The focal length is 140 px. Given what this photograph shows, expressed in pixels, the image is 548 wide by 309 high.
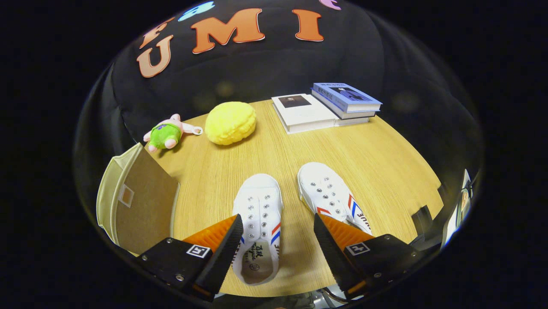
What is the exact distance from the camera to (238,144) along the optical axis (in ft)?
1.325

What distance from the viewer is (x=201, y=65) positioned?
46.3 centimetres

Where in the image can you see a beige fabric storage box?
[137, 202]

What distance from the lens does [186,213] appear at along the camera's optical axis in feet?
0.811

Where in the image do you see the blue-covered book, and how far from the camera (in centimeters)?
(346,98), 37.9 centimeters

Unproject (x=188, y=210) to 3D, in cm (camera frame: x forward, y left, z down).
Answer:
(25.3, 20.4, 13.2)

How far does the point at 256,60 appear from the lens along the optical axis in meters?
0.504

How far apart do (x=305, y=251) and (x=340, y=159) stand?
0.828 ft

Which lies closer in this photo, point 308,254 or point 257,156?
point 308,254

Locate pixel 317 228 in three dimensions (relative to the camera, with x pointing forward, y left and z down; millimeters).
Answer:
(134, -43, 85)

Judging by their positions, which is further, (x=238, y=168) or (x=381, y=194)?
(x=238, y=168)

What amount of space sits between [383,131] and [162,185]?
0.692 m

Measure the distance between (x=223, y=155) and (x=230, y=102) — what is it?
20.4cm

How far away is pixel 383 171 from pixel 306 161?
0.674 ft

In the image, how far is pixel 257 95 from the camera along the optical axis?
65.9cm

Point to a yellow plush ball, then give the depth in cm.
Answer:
(230, 122), 33.9 cm

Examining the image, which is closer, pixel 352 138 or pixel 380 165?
pixel 380 165

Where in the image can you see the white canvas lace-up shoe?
(258, 218)

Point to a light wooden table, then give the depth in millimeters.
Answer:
[385,163], 297 millimeters

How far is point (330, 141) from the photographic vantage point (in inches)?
14.94

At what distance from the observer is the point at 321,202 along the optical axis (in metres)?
0.203

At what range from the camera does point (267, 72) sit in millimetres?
563
